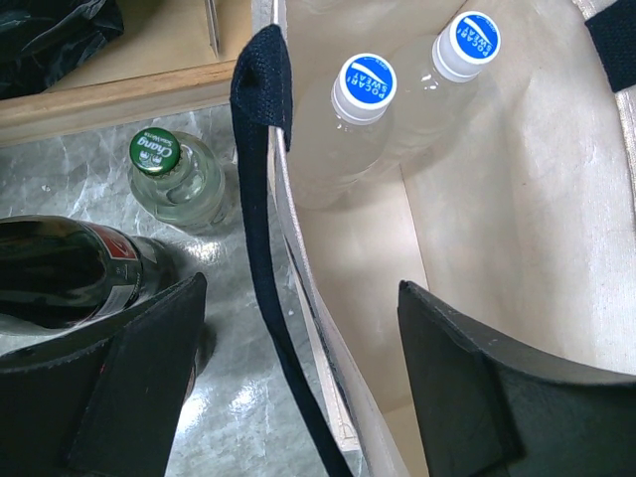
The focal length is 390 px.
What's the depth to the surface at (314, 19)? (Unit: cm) 20.6
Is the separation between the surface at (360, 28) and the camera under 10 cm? No
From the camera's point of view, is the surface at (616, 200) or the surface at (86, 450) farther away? surface at (616, 200)
